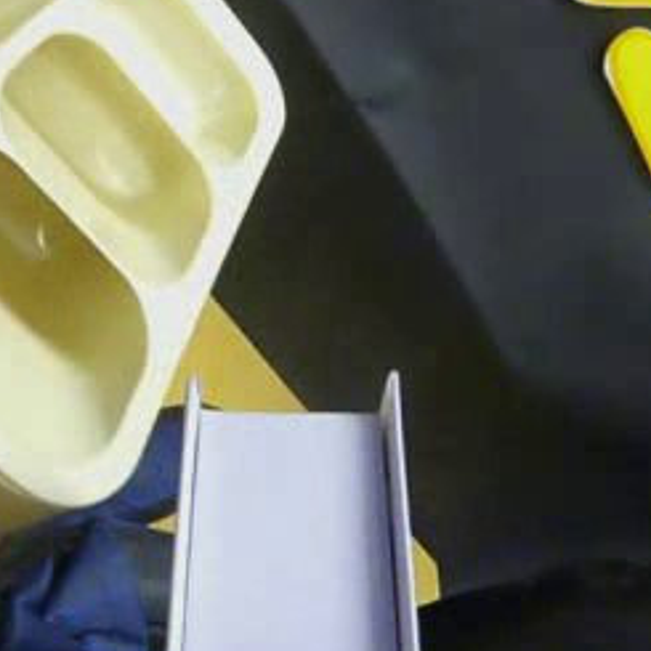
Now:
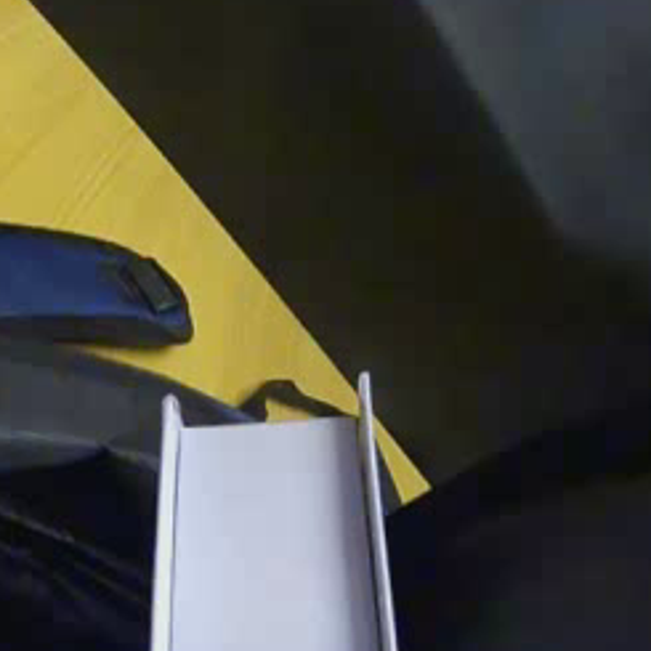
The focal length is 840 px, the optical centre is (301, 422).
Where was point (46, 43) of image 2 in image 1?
hidden
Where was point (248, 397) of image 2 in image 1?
hidden
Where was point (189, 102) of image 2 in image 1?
[247, 279]
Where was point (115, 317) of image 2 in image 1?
hidden
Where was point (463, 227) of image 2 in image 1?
[448, 369]
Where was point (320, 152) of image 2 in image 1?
[344, 318]
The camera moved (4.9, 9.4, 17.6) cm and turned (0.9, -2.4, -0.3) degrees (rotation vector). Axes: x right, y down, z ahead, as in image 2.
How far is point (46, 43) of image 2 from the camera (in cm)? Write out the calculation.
Match in image 1: hidden, so can't triangulate
Estimated depth ≈ 39.9 cm
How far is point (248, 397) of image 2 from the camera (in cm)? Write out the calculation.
Match in image 1: hidden, so can't triangulate
Estimated depth ≈ 44.4 cm
